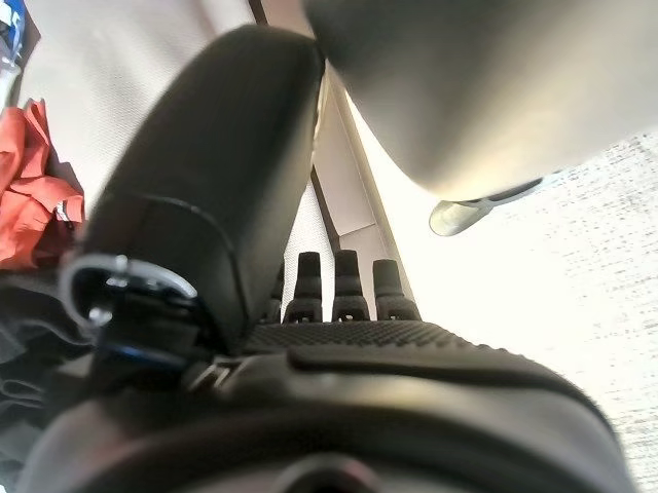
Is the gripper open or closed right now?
It looks mostly closed

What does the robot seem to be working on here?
It seems to be handling or sorting pieces of cloth.

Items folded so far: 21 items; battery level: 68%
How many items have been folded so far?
So far, 21 items have been folded.

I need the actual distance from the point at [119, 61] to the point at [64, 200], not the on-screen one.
0.172 metres

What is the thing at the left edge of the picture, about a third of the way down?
A crumpled orange-red cloth

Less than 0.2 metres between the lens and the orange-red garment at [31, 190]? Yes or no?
no

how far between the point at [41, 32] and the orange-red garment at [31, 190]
0.194 metres

